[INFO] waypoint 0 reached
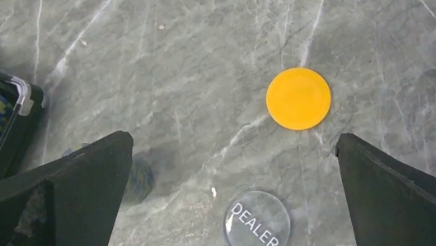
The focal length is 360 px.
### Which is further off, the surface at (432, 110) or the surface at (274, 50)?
The surface at (274, 50)

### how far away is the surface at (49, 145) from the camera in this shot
Approximately 12.9 in

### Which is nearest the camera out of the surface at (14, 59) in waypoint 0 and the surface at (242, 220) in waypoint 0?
The surface at (242, 220) in waypoint 0

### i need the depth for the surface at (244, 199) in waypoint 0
Approximately 10.8 in

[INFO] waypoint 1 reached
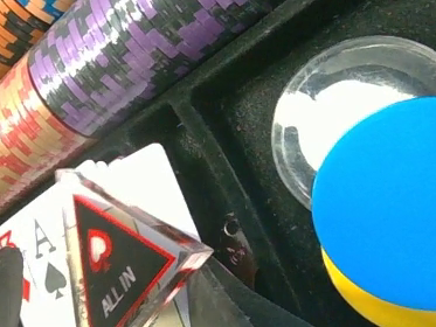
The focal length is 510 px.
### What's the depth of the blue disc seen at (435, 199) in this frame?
Approximately 4.9 in

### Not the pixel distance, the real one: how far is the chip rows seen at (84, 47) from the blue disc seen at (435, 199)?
Approximately 3.9 in

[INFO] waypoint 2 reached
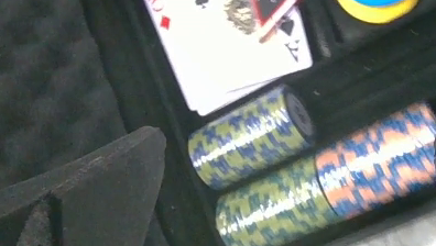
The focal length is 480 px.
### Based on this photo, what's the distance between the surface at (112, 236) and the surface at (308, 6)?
Approximately 7.9 in

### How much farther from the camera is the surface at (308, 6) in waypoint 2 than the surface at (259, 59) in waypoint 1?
5.0 in

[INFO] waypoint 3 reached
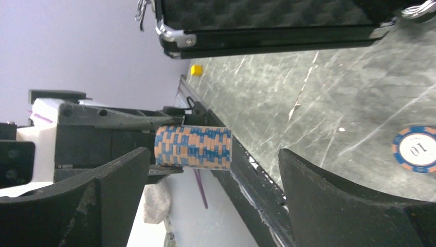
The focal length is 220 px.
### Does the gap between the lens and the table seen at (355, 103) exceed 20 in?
No

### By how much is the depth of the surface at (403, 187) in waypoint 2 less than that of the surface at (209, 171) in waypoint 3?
13.5 in

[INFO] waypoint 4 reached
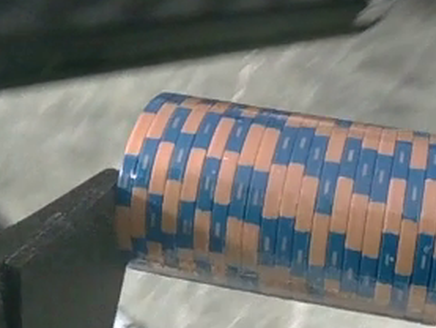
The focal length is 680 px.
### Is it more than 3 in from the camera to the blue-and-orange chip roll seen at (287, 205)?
Yes

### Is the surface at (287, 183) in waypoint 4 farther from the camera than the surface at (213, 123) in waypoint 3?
No

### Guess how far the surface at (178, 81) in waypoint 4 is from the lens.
Approximately 17.6 in

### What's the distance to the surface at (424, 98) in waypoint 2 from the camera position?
Approximately 9.8 in

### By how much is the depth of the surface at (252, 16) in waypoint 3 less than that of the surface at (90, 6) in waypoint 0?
6.4 in

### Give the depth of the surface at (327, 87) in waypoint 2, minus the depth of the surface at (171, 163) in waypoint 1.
5.0 in

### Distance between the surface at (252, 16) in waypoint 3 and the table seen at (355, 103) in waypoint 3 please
Approximately 6.6 in

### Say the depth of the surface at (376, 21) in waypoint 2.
Approximately 10.3 in

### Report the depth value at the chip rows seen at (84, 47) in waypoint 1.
Approximately 5.8 in

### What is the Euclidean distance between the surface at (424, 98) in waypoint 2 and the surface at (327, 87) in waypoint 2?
Approximately 2.3 in

